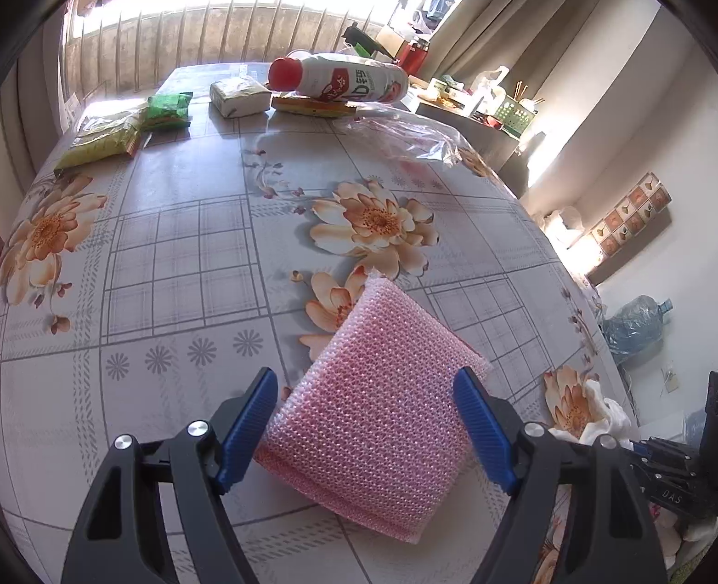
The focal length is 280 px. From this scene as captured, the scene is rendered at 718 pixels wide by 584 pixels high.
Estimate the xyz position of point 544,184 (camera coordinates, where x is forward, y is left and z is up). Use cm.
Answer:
(106.6, -88.3, 52.4)

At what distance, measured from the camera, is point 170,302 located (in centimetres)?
12.8

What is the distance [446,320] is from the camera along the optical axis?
179 mm

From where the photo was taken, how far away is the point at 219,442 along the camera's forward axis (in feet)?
0.216

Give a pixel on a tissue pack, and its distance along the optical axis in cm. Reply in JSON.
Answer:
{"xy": [240, 98], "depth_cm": 22.4}

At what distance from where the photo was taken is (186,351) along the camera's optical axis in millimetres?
118

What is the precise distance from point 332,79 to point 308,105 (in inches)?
1.62

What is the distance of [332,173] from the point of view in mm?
227

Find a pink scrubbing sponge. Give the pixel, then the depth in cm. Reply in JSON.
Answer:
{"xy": [376, 406], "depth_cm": 10.5}

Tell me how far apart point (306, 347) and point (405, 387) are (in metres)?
0.056

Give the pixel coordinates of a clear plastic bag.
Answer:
(408, 134)

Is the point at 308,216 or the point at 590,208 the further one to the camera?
the point at 590,208

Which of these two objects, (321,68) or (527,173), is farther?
(527,173)

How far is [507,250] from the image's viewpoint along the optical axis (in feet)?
0.827

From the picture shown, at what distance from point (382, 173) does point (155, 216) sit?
197mm

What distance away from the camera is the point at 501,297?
21.0 cm

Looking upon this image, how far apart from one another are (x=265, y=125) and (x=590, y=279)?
174.6 centimetres

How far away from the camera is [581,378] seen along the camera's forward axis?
7.68 inches

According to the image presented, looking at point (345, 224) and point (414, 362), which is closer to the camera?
point (414, 362)

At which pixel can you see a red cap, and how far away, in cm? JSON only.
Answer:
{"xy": [285, 74], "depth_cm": 21.7}

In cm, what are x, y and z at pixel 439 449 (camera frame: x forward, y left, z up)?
(10.3, -3.4, -6.6)
